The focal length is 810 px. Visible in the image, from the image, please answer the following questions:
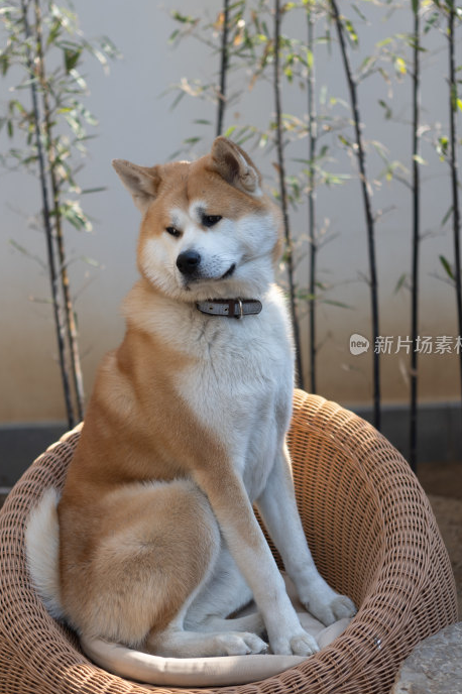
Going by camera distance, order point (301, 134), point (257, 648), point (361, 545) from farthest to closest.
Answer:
point (301, 134) > point (361, 545) > point (257, 648)

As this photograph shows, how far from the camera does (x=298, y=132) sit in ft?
11.3

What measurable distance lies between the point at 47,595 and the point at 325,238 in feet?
7.80

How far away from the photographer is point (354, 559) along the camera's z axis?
203 cm

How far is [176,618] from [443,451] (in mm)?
2449

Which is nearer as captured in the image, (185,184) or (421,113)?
(185,184)

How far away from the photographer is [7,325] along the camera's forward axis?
389 centimetres

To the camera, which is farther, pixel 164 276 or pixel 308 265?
pixel 308 265

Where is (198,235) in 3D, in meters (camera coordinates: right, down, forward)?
(-0.07, -0.24, 1.76)

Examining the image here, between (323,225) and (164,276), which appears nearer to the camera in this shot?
(164,276)

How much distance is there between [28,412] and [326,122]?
197cm

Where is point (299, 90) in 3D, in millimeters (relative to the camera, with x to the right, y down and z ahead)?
(306, -1152, 3618)

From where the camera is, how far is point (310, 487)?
223cm

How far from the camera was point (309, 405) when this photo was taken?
2.28m

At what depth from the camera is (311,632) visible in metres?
1.83

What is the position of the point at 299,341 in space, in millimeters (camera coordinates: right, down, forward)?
(305, -25, 3612)

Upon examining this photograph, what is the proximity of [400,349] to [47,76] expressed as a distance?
2.02 meters

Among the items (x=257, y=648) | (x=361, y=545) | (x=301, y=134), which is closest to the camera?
(x=257, y=648)

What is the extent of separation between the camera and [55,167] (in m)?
3.16

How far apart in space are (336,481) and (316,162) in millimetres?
1900

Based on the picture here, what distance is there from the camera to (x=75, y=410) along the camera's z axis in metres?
3.97

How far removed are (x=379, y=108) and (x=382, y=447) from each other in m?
2.10

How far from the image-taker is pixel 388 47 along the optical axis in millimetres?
3525
